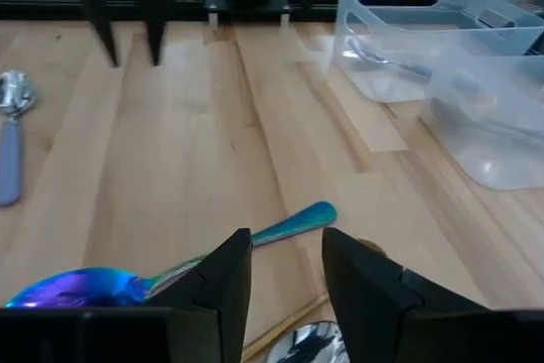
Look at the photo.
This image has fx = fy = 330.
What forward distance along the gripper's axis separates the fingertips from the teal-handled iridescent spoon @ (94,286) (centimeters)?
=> 4.6 centimeters.
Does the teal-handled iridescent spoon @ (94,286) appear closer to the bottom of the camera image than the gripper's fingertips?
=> Yes.
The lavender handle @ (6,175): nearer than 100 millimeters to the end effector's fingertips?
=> No.
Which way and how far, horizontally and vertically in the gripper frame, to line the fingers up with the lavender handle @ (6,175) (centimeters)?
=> 20.6 centimeters to the left, then 2.6 centimeters down.
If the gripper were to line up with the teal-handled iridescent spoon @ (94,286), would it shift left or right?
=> Left.
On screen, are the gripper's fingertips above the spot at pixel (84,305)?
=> Yes.
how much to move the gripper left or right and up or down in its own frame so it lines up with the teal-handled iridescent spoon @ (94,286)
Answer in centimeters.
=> 9.9 centimeters to the left, then 5.6 centimeters down.
